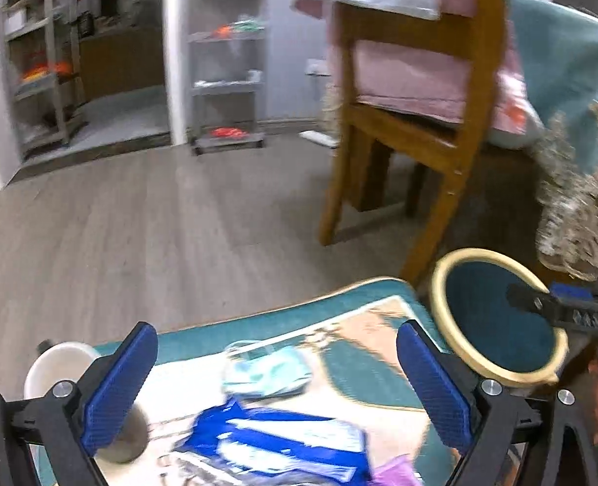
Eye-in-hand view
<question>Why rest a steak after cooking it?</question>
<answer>Resting lets the juices settle back into the meat so less runs out when you cut it.</answer>
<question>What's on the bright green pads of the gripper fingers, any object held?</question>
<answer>The gripper pads are blue, not green, and nothing is held between them.</answer>
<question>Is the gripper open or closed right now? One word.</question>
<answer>Open</answer>
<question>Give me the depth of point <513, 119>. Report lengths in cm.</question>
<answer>33.6 cm.</answer>
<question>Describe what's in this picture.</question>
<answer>A gripper with blue pads is over a patterned mat holding a white cup, a crumpled light blue item and shiny blue packaging, with a wooden chair and shelves on a wood-look floor behind.</answer>
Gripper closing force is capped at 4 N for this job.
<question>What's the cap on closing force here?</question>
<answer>The closing force is capped at 4 N.</answer>
